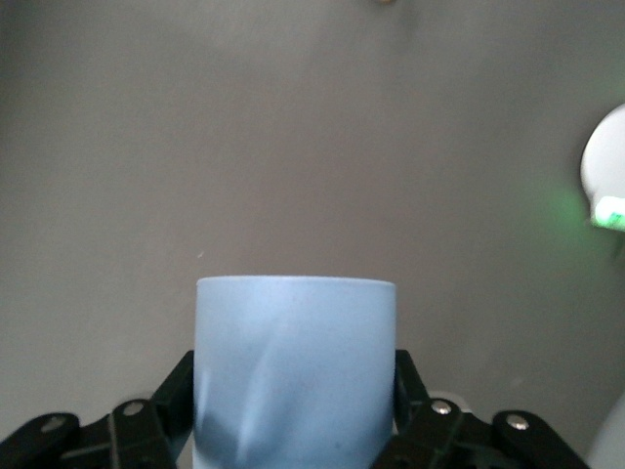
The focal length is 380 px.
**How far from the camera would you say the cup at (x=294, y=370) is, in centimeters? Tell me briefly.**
That's 10.3 cm.

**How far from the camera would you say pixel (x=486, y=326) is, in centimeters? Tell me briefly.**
That's 57.0 cm.

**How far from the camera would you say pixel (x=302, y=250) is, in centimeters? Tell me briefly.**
That's 53.5 cm.

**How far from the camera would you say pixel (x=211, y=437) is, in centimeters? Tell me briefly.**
That's 11.2 cm.

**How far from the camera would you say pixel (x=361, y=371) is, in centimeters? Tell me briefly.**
That's 11.0 cm.

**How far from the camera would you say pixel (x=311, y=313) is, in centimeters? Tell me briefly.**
That's 10.4 cm.

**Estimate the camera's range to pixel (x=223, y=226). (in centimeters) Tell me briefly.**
Around 52.5 cm.

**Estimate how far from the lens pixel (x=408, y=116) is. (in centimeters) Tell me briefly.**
Roughly 50.1 cm.

